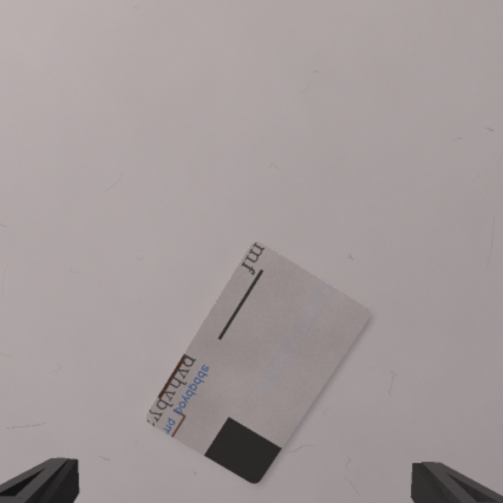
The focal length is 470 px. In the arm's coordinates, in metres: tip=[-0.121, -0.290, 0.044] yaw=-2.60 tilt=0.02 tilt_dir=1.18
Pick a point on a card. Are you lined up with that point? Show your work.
Card: pixel (256, 363)
Where the gripper would land: (247, 364)
Error right in the picture ≈ 0.004 m
Error up in the picture ≈ 0.001 m
Picture right, in the arm's axes = (cos(yaw), sin(yaw)) = (cos(-2.60), sin(-2.60)) = (-0.857, -0.516)
Picture up, in the arm's axes = (-sin(yaw), cos(yaw)) = (0.516, -0.857)
Move = error right * picture right + error up * picture up = 0.004 * (-0.857, -0.516) + 0.001 * (0.516, -0.857) = (-0.003, -0.003) m
New position = tip + move = (-0.121, -0.290) + (-0.003, -0.003) = (-0.124, -0.293) m
Length of the move = sqrt((-0.003)^2 + (-0.003)^2) = 0.004 m
Lined up (within 0.02 m)? 0.004 < 0.02, so yes
